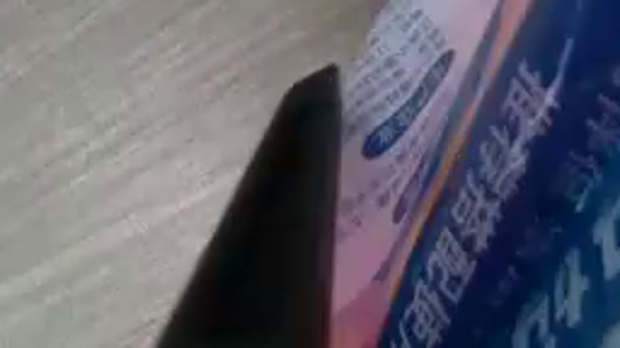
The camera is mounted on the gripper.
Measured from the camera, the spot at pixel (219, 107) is 218 millimetres away.
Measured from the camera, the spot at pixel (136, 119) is 228 millimetres away.
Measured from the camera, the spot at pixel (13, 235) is 247 millimetres away.
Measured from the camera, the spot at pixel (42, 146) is 240 millimetres away.
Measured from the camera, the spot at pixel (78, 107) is 234 millimetres away.
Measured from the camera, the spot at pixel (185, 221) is 225 millimetres away.
